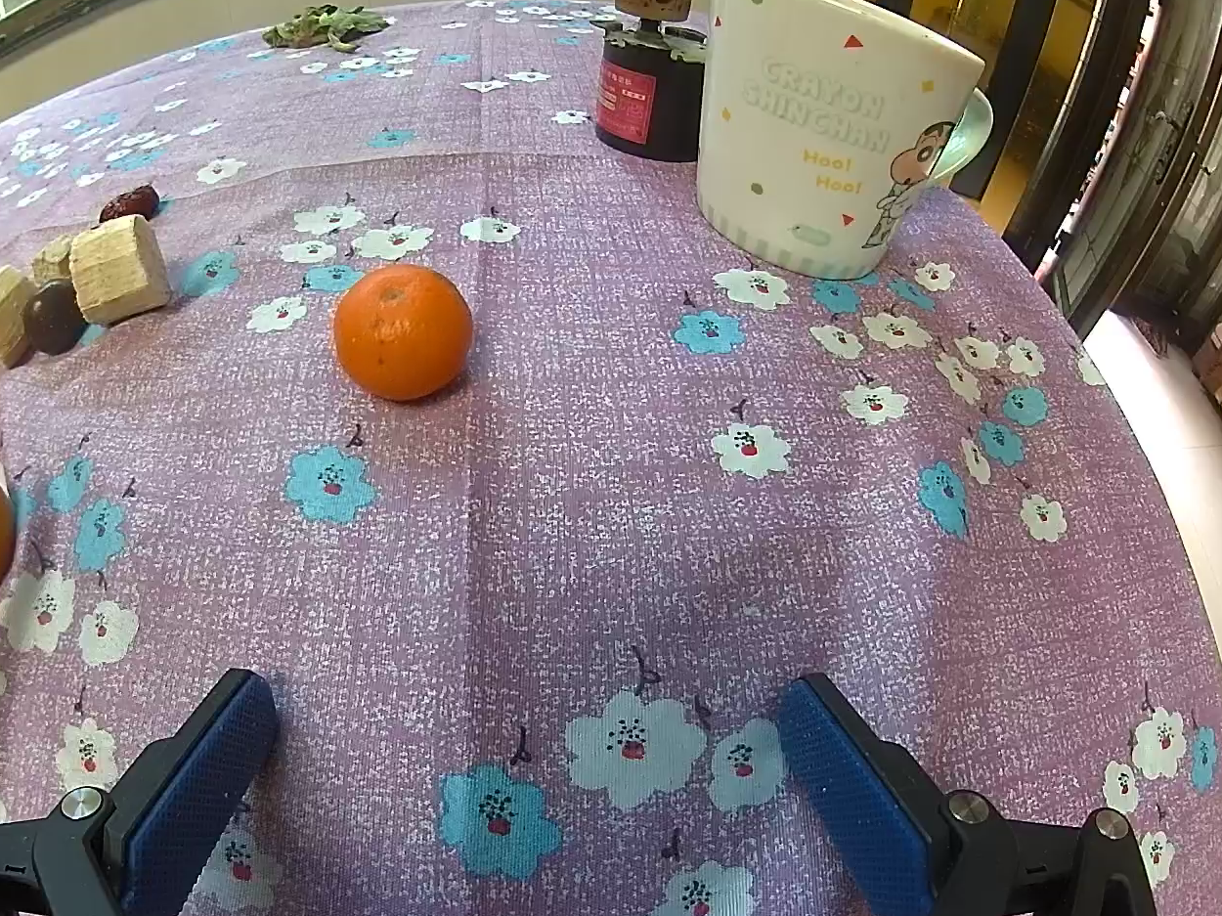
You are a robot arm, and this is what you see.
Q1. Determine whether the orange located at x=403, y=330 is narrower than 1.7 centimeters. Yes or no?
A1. No.

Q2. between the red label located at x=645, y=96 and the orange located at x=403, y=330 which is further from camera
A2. The red label.

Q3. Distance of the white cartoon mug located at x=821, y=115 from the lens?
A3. 13.6 centimeters.

